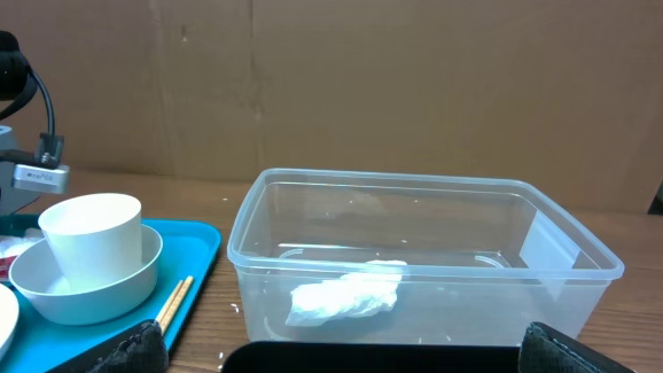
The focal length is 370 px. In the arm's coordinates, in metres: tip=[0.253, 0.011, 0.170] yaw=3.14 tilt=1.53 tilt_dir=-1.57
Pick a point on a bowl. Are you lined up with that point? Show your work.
Bowl: at (70, 308)
Spot straight below the gripper: below the picture
Gap right in the picture: about -0.221 m
Gap up in the picture: about 0.169 m
Picture right, in the arm's axes = (cos(yaw), sin(yaw)) = (cos(3.14), sin(3.14)) = (-1.000, 0.002)
Picture up, in the arm's axes = (-sin(yaw), cos(yaw)) = (-0.002, -1.000)
Move = gap right * picture right + gap up * picture up = -0.221 * (-1.000, 0.002) + 0.169 * (-0.002, -1.000) = (0.221, -0.169) m
New position = tip + move = (0.253, 0.011) + (0.221, -0.169) = (0.474, -0.158) m
Distance to move = sqrt(0.221^2 + (-0.169)^2) = 0.278 m
Lined up (within 0.02 m)? 0.278 >= 0.02, so no
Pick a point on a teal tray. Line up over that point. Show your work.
Teal tray: at (47, 343)
Spot straight below the gripper: below the picture
Gap right in the picture: about -0.234 m
Gap up in the picture: about 0.151 m
Picture right, in the arm's axes = (cos(yaw), sin(yaw)) = (cos(3.14), sin(3.14)) = (-1.000, 0.002)
Picture up, in the arm's axes = (-sin(yaw), cos(yaw)) = (-0.002, -1.000)
Move = gap right * picture right + gap up * picture up = -0.234 * (-1.000, 0.002) + 0.151 * (-0.002, -1.000) = (0.234, -0.151) m
New position = tip + move = (0.253, 0.011) + (0.234, -0.151) = (0.487, -0.140) m
Distance to move = sqrt(0.234^2 + (-0.151)^2) = 0.278 m
Lined up already (within 0.02 m)? 0.278 >= 0.02, so no
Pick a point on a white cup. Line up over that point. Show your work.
White cup: at (100, 264)
Spot straight below the gripper: below the picture
Gap right in the picture: about -0.206 m
Gap up in the picture: about 0.198 m
Picture right, in the arm's axes = (cos(yaw), sin(yaw)) = (cos(3.14), sin(3.14)) = (-1.000, 0.002)
Picture up, in the arm's axes = (-sin(yaw), cos(yaw)) = (-0.002, -1.000)
Move = gap right * picture right + gap up * picture up = -0.206 * (-1.000, 0.002) + 0.198 * (-0.002, -1.000) = (0.206, -0.198) m
New position = tip + move = (0.253, 0.011) + (0.206, -0.198) = (0.459, -0.187) m
Distance to move = sqrt(0.206^2 + (-0.198)^2) = 0.286 m
Lined up already (within 0.02 m)? 0.286 >= 0.02, so no
